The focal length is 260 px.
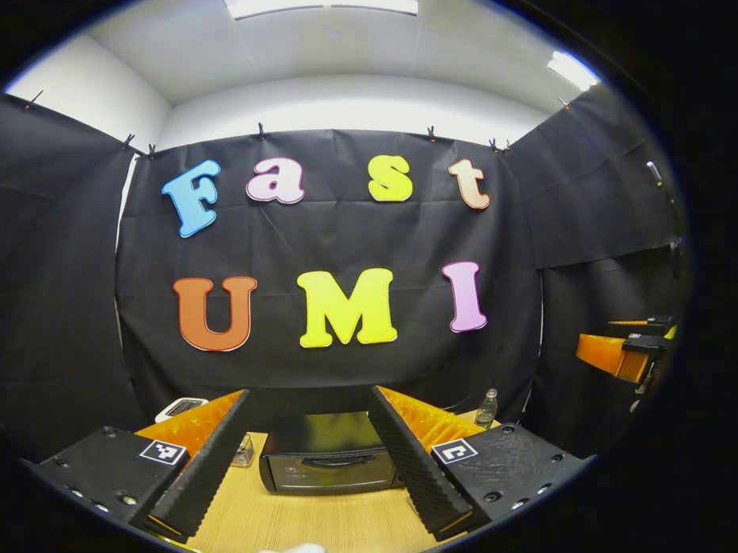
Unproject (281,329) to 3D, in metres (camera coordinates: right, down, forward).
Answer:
(-0.269, 0.191, 0.743)

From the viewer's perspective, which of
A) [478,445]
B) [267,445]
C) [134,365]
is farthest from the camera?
[134,365]

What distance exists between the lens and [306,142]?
2.829ft

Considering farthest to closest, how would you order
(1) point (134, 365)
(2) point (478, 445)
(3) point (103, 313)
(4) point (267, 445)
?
(1) point (134, 365), (3) point (103, 313), (4) point (267, 445), (2) point (478, 445)

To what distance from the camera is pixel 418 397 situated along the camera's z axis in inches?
31.69

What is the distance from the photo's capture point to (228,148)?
78.7cm

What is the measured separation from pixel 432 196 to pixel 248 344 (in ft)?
2.956

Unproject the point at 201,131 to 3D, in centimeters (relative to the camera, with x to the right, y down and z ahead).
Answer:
(-80.1, -87.7, 88.8)

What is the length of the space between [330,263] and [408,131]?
0.818 meters

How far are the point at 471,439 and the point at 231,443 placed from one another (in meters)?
0.106

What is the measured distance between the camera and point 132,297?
60.5cm

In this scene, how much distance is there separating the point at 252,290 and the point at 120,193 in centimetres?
73.1

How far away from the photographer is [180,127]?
86.2 centimetres

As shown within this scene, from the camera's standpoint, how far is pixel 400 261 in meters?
0.875

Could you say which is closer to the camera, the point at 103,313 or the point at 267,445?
the point at 267,445

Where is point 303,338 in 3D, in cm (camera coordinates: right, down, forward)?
(-20.1, 22.4, 75.9)

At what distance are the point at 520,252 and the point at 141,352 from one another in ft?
5.001

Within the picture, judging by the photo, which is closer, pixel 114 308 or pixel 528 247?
pixel 114 308

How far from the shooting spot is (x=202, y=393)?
0.636 metres

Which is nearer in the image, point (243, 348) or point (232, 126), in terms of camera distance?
point (243, 348)

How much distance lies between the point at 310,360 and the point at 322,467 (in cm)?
45.0

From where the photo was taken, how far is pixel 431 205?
930 mm

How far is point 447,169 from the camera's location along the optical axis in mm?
982
